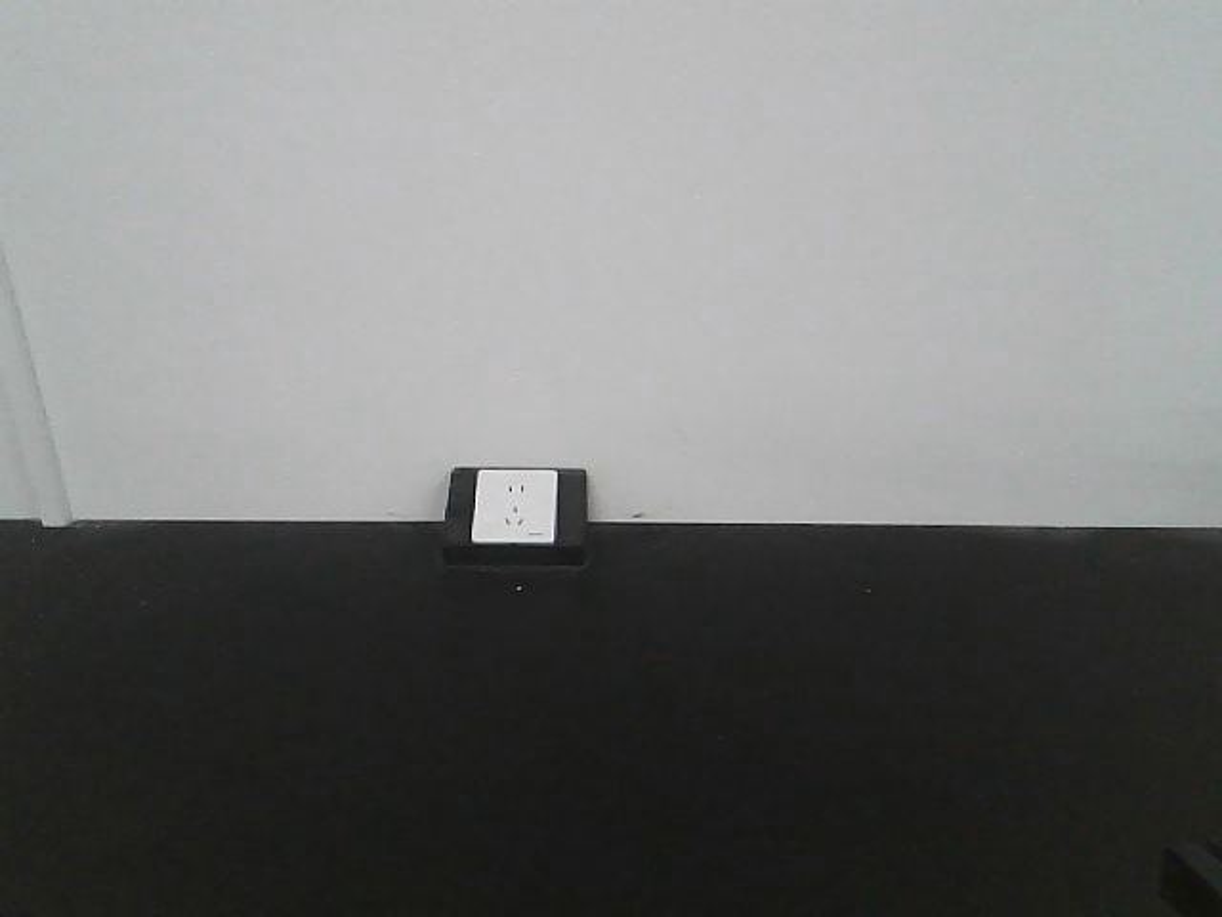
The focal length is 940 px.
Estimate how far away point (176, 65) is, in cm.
85.4
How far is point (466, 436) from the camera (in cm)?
101.0
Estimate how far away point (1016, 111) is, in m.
0.87
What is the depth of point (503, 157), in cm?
88.8
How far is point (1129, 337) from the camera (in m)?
0.96
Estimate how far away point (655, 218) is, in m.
0.91
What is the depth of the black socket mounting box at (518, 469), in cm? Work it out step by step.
Actual size ≈ 14.5 cm
Opposite edges: (451, 469), (585, 469)
Size in pixels = 585 - 451 = 134 px
Distance from the camera = focal length · actual size / size in pixels = 940 · 14.5 / 134 = 101.7 cm
